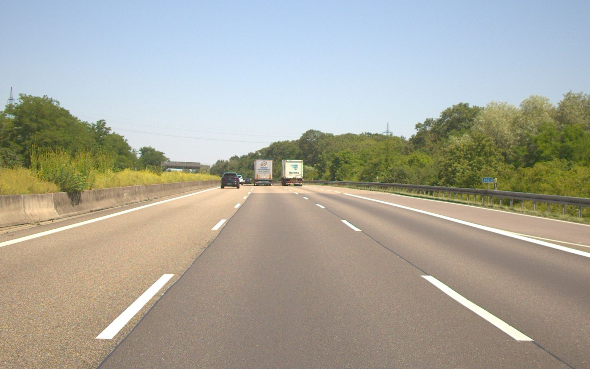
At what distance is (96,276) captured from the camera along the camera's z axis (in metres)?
15.0

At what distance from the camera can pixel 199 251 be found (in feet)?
64.5

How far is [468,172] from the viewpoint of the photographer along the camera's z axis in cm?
7705

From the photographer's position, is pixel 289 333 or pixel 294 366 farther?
pixel 289 333

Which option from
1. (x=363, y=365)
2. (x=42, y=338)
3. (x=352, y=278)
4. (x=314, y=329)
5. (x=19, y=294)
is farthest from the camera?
(x=352, y=278)

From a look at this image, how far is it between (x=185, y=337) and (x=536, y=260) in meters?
10.5

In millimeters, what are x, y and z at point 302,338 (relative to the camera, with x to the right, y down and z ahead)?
(85, 1420, 9558)

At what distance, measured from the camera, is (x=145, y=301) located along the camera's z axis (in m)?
12.2

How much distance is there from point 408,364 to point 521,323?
9.15 feet

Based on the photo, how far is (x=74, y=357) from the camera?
8.57 meters

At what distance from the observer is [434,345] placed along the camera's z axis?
9.31m

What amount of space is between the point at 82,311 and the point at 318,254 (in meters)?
8.54

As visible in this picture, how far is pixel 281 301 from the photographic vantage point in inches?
491

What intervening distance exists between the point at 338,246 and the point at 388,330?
36.5ft

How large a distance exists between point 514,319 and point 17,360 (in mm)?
5241

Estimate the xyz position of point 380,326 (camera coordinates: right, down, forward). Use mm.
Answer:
(864, 1431, 10437)

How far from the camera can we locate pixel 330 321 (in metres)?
10.7

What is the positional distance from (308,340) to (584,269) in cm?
889

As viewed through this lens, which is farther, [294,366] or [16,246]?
[16,246]

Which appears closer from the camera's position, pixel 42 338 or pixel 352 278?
pixel 42 338

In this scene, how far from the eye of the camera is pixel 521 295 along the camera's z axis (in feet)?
43.2

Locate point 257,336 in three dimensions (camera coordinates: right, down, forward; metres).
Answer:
(-0.32, 1.42, 9.66)

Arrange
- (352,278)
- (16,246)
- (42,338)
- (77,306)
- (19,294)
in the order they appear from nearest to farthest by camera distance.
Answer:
(42,338)
(77,306)
(19,294)
(352,278)
(16,246)
